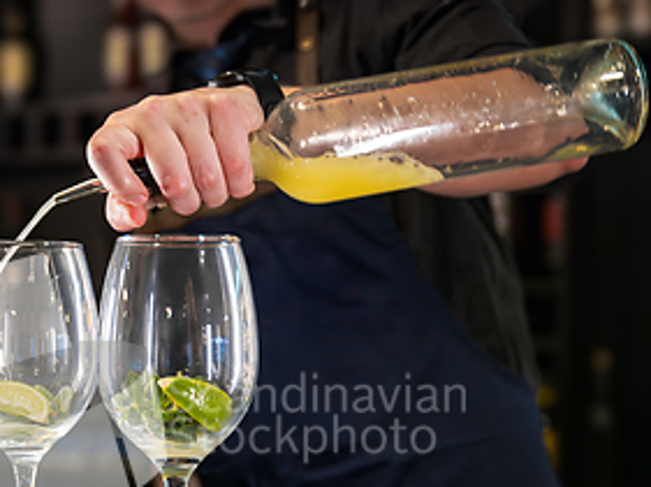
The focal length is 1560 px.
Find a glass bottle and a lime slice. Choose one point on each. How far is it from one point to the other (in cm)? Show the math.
Glass bottle: at (443, 124), depth ≈ 96.0 cm
Lime slice: at (15, 400), depth ≈ 85.4 cm
Offset in the image plane ≈ 30.6 cm
Depth offset = 96.0 − 85.4 = 10.6 cm
Distance = √(offset in the image plane² + depth offset²) = √(30.6² + 10.6²) = 32.4 cm
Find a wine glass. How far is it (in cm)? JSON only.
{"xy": [179, 388], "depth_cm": 80.8}
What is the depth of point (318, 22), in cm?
125.2
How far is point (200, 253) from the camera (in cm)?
81.5
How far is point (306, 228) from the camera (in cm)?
127.8
